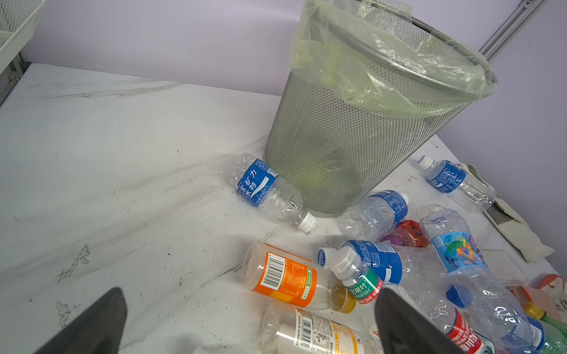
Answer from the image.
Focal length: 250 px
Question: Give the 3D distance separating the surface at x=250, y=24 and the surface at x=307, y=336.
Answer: 0.565 metres

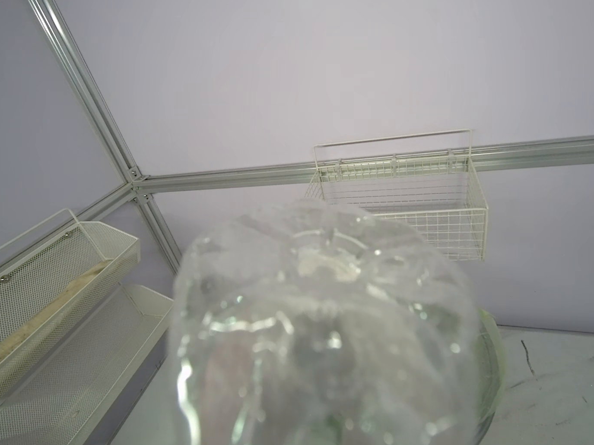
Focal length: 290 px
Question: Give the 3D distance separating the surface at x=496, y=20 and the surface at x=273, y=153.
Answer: 0.404 metres

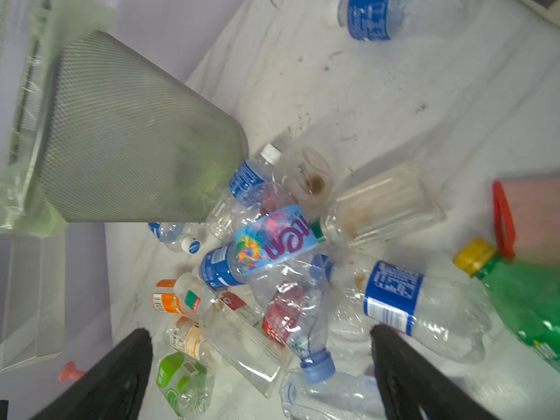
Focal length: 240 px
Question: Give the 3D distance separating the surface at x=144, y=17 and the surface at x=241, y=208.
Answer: 0.464 metres

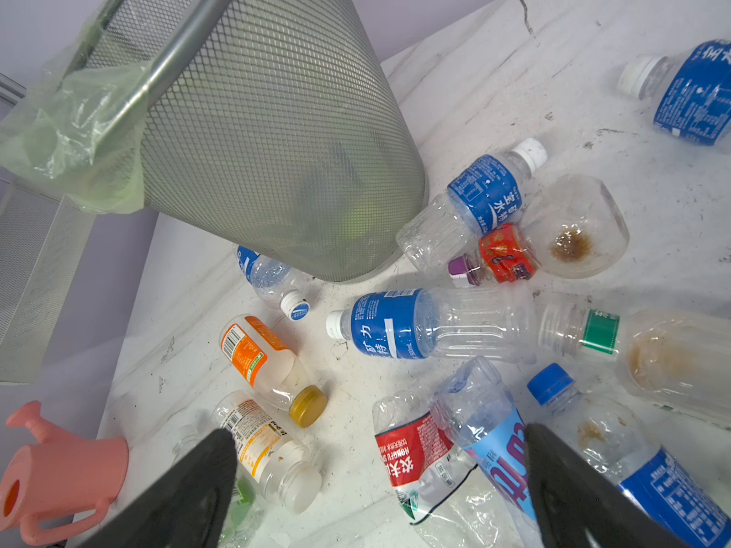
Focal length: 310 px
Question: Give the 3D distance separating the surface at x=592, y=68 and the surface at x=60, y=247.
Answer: 0.792 metres

